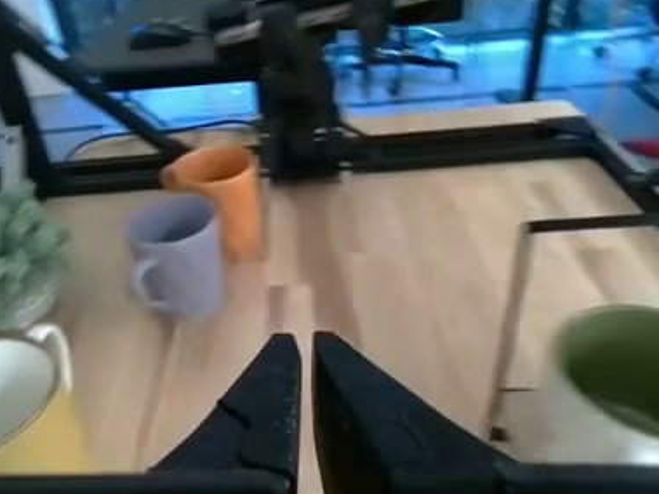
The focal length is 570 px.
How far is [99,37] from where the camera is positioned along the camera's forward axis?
1117mm

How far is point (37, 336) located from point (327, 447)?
354 millimetres

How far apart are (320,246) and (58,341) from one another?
30.9 centimetres

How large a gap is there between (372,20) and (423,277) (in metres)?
0.259

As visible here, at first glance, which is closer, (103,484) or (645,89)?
(103,484)

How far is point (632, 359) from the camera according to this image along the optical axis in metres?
0.353

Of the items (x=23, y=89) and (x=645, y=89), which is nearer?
(x=23, y=89)

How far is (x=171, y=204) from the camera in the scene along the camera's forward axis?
1.750 feet

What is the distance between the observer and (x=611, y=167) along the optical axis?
2.397 feet

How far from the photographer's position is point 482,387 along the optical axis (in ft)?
1.530

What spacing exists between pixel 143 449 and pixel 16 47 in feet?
1.665

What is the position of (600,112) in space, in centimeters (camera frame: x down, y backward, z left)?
(-63.1, -284.6, -125.7)

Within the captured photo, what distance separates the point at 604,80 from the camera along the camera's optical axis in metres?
3.135

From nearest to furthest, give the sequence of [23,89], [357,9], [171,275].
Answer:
1. [357,9]
2. [171,275]
3. [23,89]

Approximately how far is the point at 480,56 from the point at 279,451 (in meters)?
3.728

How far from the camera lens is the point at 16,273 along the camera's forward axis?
17.87 inches

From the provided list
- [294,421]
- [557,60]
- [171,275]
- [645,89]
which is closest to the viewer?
[294,421]

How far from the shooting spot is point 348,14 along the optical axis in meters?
0.440

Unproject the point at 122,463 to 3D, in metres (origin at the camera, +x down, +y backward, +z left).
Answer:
(0.165, -0.407, 0.158)

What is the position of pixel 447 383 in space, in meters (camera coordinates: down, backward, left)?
(0.111, -0.470, -0.094)

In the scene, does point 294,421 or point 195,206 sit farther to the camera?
point 195,206

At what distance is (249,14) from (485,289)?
33.2 cm

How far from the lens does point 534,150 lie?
76.6 centimetres
